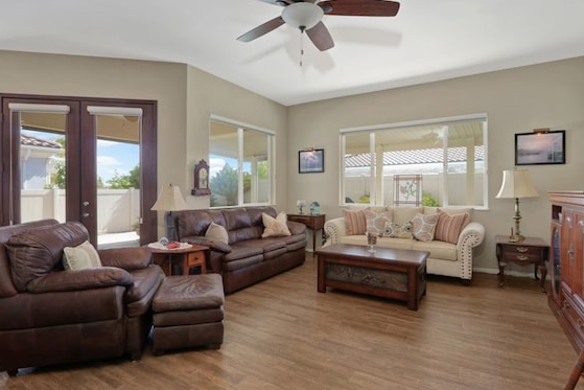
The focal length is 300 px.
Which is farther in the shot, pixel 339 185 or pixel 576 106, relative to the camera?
pixel 339 185

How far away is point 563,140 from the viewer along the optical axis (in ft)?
13.0

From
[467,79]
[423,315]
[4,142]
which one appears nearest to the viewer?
[423,315]

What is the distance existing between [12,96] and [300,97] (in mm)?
4223

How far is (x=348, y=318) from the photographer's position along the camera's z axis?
2887 mm

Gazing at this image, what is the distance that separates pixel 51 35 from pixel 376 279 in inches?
178

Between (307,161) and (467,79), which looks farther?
(307,161)

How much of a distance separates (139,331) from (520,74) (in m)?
5.42

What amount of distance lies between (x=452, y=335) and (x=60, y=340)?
9.67 feet

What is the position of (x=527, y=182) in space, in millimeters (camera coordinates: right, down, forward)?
(2992, -163, 3854)

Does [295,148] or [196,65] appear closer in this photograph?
[196,65]

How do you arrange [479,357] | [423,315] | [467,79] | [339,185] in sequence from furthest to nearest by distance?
[339,185], [467,79], [423,315], [479,357]

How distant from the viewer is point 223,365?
2120mm

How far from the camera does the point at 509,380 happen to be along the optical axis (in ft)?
6.51

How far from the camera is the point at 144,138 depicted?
4.11m

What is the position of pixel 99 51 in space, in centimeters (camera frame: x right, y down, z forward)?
(-245, -183, 375)

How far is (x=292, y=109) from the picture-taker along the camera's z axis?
623 cm

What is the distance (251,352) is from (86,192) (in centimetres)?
315

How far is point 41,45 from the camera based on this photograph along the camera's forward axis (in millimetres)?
3539

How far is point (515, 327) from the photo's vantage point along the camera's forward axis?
8.87 ft

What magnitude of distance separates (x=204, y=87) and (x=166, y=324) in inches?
135

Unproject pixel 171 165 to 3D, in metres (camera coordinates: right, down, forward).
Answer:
(-1.69, -0.41, 4.18)

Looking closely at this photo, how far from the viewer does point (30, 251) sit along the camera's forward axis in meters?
1.98
